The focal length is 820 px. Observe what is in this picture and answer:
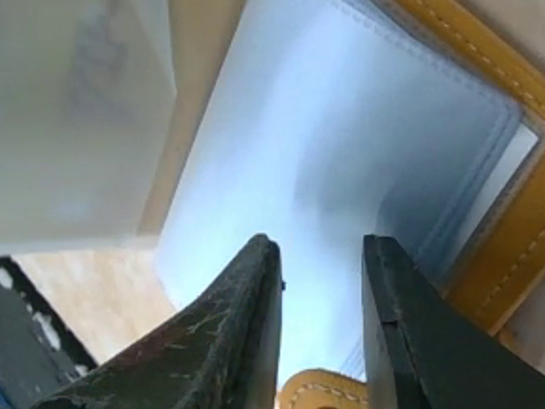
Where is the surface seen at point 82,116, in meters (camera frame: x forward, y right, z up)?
(0.160, -0.036, 0.017)

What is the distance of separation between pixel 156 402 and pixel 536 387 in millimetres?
37

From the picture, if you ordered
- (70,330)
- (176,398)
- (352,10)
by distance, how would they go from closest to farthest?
(176,398) < (352,10) < (70,330)

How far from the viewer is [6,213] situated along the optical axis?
0.169 m

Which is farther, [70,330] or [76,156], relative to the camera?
[70,330]

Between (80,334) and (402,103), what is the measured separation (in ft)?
0.581

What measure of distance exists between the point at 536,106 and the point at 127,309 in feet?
0.520

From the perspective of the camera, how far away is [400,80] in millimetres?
134

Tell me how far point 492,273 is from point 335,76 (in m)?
0.043

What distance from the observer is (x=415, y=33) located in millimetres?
131

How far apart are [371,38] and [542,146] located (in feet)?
0.111

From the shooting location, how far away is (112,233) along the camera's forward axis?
0.191 metres

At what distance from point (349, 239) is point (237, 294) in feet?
0.148

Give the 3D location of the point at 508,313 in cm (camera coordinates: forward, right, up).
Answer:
(13.6, 4.0, -1.8)

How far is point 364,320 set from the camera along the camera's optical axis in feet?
0.482

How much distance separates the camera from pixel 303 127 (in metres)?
0.153

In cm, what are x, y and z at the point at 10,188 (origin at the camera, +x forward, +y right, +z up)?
(16.5, -5.1, 0.4)

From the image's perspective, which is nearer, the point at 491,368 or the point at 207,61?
the point at 491,368

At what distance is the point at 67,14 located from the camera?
142 mm

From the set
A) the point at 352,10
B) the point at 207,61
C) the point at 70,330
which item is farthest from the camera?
the point at 70,330

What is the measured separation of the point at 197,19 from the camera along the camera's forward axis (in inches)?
6.11

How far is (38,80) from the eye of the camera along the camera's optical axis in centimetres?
14.9

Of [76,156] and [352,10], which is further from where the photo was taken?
[76,156]
